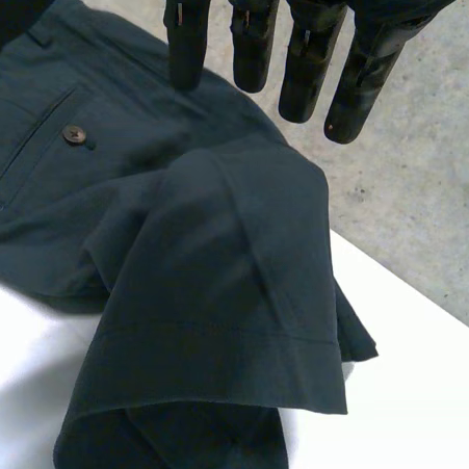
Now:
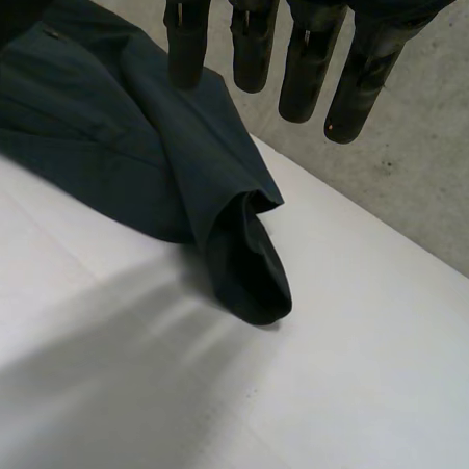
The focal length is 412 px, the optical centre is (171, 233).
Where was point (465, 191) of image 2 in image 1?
[433, 220]
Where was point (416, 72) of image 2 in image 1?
[388, 103]
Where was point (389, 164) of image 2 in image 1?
[362, 191]
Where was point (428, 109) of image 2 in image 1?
[399, 139]
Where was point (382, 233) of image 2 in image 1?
[354, 259]
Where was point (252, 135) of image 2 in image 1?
hidden
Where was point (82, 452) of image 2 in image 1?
out of view
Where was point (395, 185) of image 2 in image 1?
[368, 212]
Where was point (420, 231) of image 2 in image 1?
[391, 257]
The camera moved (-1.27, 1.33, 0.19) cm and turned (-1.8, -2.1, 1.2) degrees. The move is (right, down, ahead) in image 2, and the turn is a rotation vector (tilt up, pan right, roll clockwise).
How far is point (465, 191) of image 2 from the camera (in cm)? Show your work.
In image 1: (433, 220)
Lens distortion: small
With the camera's turn undone = (433, 220) rotated by (1.8, 2.1, -1.2) degrees = (455, 201)
Shift in x = 455 - 465 = -10 px
Pixels from centre = 455 - 171 = 284 px
Depth = (focal length * move right - pixels from centre * move ahead) / shift = (412 * (-1.27) - 284 * 0.19) / (-10) = (-523.24 - 53.96) / (-10) = -577.2 / (-10) = 57.7 cm
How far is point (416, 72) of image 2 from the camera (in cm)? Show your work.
In image 1: (388, 103)
Lens distortion: small
With the camera's turn undone = (388, 103) rotated by (1.8, 2.1, -1.2) degrees = (407, 81)
Shift in x = 407 - 416 = -9 px, too small to triangulate
Estimated depth: about 58.2 cm
